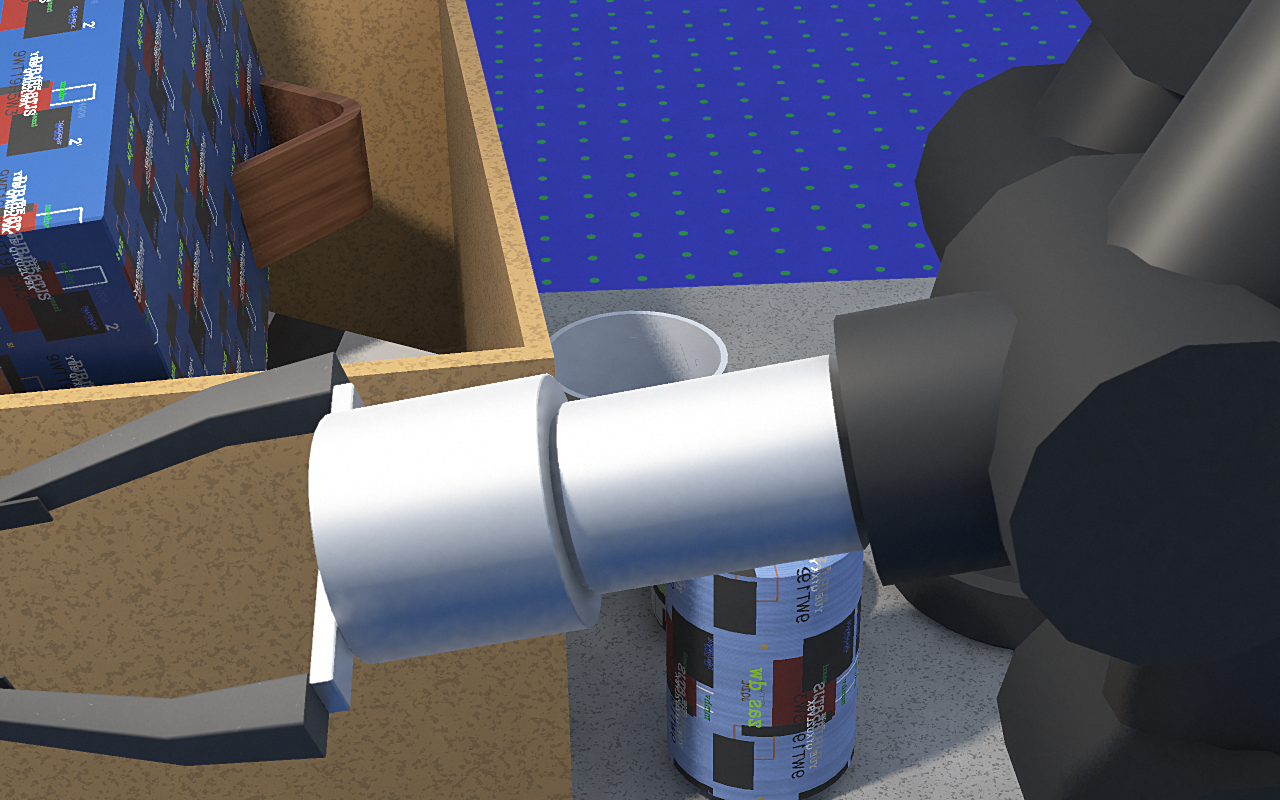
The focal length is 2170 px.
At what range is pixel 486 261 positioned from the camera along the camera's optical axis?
0.873 m

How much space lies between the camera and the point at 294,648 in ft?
2.472

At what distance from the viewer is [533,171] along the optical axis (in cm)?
292.2

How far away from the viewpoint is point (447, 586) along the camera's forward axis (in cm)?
52.5

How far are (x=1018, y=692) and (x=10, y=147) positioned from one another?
0.358 metres

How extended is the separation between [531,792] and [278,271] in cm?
40.1

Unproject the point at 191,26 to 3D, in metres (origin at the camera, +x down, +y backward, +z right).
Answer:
(-0.143, -0.830, -0.171)

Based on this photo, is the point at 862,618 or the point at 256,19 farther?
the point at 256,19

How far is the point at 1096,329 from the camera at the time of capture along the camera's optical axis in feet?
1.585

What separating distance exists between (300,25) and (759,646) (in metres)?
0.422

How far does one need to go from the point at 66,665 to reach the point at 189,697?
23.1cm

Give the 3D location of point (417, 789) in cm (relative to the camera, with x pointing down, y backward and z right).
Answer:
(14.2, -79.5, -8.1)

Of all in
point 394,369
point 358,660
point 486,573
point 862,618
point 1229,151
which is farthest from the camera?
point 862,618

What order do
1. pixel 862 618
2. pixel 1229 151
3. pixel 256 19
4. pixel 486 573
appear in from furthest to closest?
pixel 256 19 > pixel 862 618 > pixel 486 573 > pixel 1229 151

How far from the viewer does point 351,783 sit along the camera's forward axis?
0.789 metres

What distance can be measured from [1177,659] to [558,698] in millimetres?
319

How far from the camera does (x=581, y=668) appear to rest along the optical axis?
36.33 inches

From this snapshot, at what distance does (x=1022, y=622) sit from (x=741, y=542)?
0.417m

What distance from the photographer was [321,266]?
1.115 metres

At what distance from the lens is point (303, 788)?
0.786m

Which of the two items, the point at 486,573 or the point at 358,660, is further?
the point at 358,660

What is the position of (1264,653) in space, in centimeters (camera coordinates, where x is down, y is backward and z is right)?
(6.8, -58.4, 16.8)
